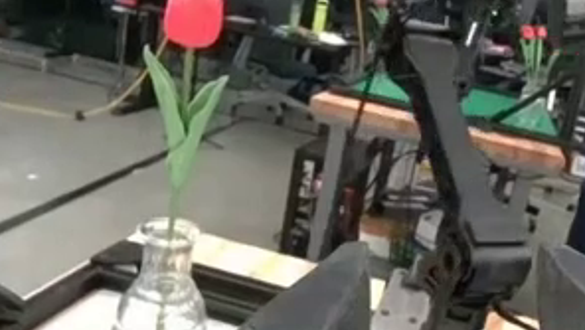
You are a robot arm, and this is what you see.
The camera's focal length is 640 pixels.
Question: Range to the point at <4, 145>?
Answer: about 3698 mm

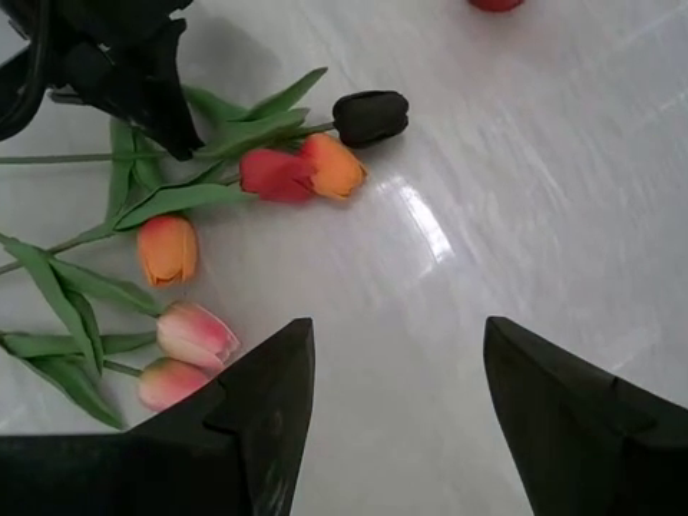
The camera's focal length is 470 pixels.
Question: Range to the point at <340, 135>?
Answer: about 304 mm

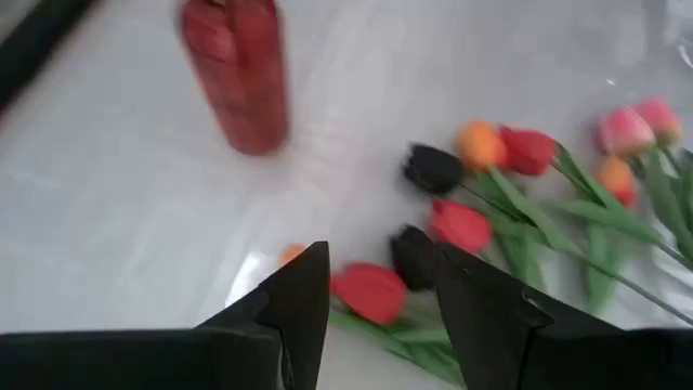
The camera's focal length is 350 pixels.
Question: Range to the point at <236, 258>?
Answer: about 253 mm

